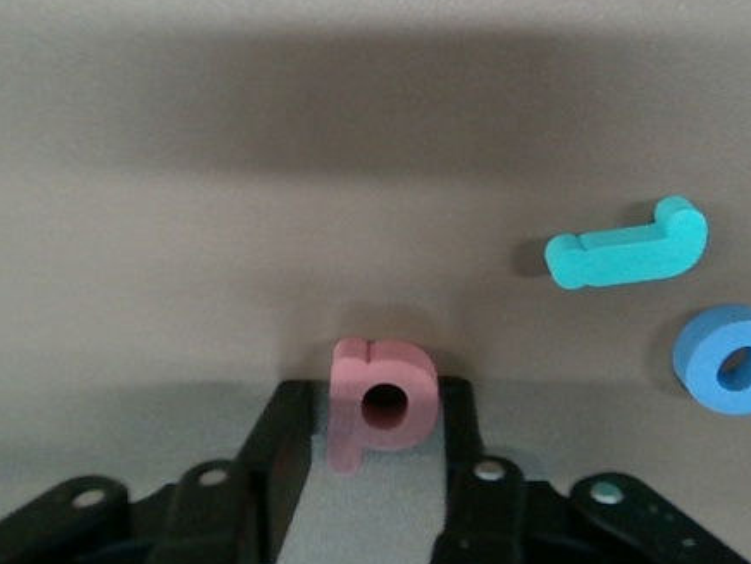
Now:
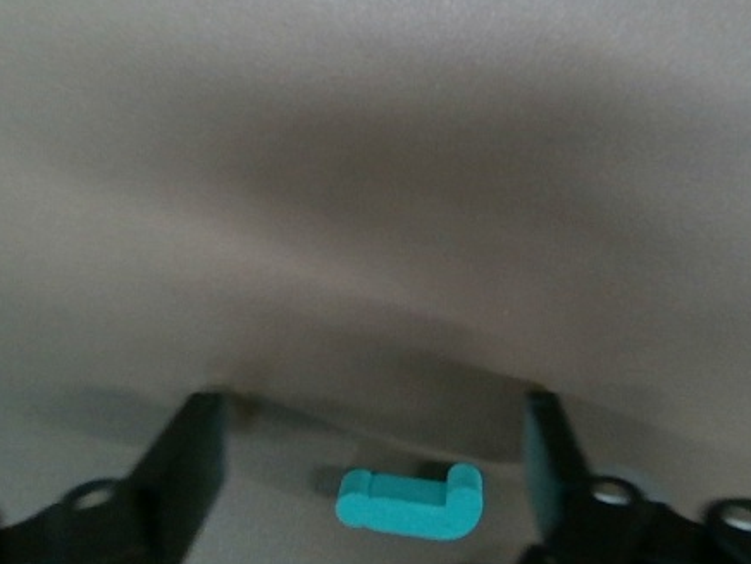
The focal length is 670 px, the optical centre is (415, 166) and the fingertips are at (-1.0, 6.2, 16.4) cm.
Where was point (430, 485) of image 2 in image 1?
[640, 228]
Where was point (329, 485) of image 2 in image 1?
[535, 263]
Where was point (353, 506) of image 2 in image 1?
[571, 262]
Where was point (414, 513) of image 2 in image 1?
[635, 254]
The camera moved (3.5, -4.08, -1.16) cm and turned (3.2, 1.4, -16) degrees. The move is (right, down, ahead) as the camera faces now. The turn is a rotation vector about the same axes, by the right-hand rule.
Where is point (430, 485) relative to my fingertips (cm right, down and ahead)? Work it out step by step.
In image 1: (640, 228)
Lens distortion: small
With the camera's turn undone = (640, 228) rotated by (-3.2, -1.4, 16) degrees = (593, 323)
Parallax in x = 593 - 430 = 163 px
Pixels from centre = 593 - 415 = 178 px
Depth = (focal length * move right - pixels from centre * move ahead) / parallax = (670 * 3.5 - 178 * (-1.16)) / 163 = (2345 - (-206.48)) / 163 = 2551.48 / 163 = 15.7 cm
Right of the camera = (x - centre x) * depth / focal length = (430 - 415) * 15.7 / 670 = 0.4 cm
Down from the camera = (y - centre y) * depth / focal length = (485 - 166) * 15.7 / 670 = 7.5 cm
From the fingertips = (right, down, depth) - fingertips = (0.4, 7.5, 15.7) - (-1.0, 6.2, 16.4) = (1.4, 1.3, -0.7) cm
Would closing now pinch that exact spot? maybe
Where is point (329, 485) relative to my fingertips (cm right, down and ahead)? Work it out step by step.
In image 1: (535, 263)
Lens distortion: small
With the camera's turn undone = (535, 263) rotated by (-3.2, -1.4, 16) degrees = (483, 328)
Parallax in y = 328 - 485 = -157 px
Pixels from centre = 328 - 166 = 162 px
Depth = (focal length * move down - pixels from centre * move ahead) / parallax = (670 * (-4.08) - 162 * (-1.16)) / (-157) = (-2733.6 - (-187.92)) / (-157) = -2545.68 / (-157) = 16.2 cm
Right of the camera = (x - centre x) * depth / focal length = (329 - 415) * 16.2 / 670 = -2.1 cm
Down from the camera = (y - centre y) * depth / focal length = (485 - 166) * 16.2 / 670 = 7.7 cm
From the fingertips = (right, down, depth) - fingertips = (-2.1, 7.7, 16.2) - (-1.0, 6.2, 16.4) = (-1.1, 1.5, -0.2) cm
Would closing now pinch that exact spot? maybe
